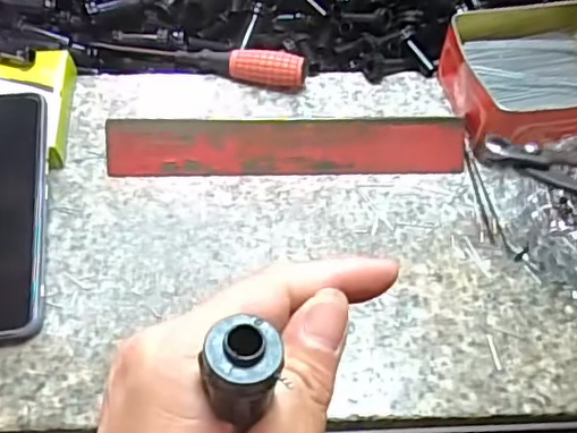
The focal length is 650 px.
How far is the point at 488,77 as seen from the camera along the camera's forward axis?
458mm

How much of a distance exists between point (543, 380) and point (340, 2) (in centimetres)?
31.9

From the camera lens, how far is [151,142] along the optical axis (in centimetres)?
41.4

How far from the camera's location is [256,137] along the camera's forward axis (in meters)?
0.417

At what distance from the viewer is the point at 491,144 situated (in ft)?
1.162

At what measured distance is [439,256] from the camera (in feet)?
1.289

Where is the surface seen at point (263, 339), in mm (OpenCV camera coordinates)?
(-6, 28, 150)

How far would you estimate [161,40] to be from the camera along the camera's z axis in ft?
1.576

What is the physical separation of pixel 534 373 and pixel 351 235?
12.7cm

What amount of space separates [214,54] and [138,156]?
106 millimetres

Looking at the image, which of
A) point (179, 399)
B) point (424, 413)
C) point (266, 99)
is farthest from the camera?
point (266, 99)

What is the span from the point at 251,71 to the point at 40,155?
0.159 meters

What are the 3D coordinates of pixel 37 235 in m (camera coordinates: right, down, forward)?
(-0.144, 0.011, 0.368)

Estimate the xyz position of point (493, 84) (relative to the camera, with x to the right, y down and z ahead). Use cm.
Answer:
(14.3, -9.2, 45.6)

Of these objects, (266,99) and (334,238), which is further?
(266,99)

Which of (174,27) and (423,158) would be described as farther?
(174,27)

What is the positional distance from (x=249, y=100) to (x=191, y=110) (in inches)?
1.69

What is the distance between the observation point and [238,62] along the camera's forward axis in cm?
46.2

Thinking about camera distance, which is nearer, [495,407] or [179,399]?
[179,399]

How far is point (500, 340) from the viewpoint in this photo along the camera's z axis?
362 mm

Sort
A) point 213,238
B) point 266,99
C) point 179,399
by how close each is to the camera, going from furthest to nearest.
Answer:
1. point 266,99
2. point 213,238
3. point 179,399

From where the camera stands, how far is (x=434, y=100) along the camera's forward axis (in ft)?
1.554

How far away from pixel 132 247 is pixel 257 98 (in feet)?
0.492
